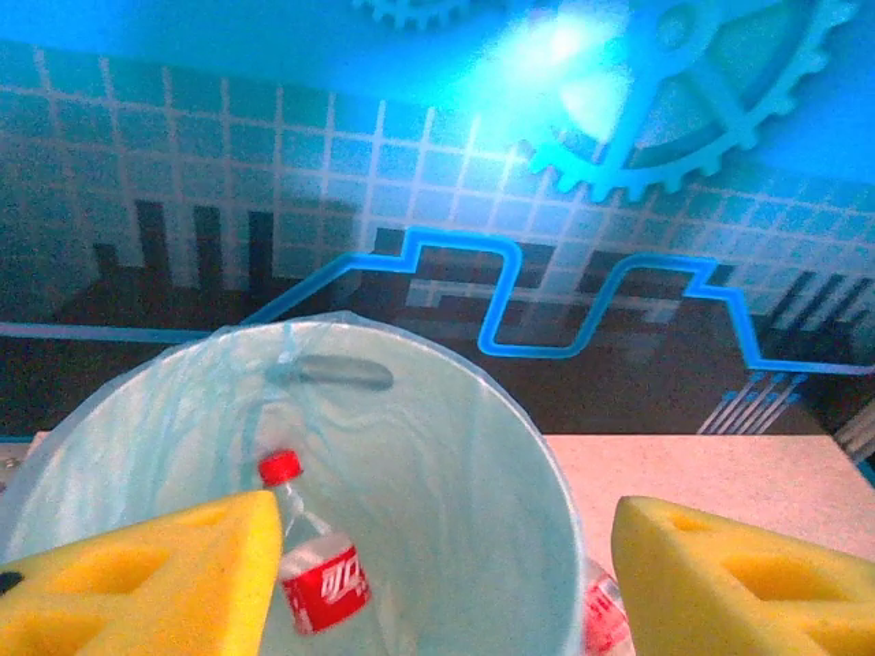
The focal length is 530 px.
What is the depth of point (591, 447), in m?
0.72
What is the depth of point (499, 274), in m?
0.53
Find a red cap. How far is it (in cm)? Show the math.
Pixel: (280, 465)
Opposite edges: (261, 476), (296, 459)
Apparent span = sqrt((296 - 261)^2 + (476 - 459)^2) = 39 px
Real span ≈ 2.9 cm
Depth = focal length * real span / apparent span = 530 * 2.9 / 39 = 39.4 cm
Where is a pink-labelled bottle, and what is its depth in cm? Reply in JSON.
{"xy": [326, 591], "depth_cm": 38.2}
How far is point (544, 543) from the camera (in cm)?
29.3
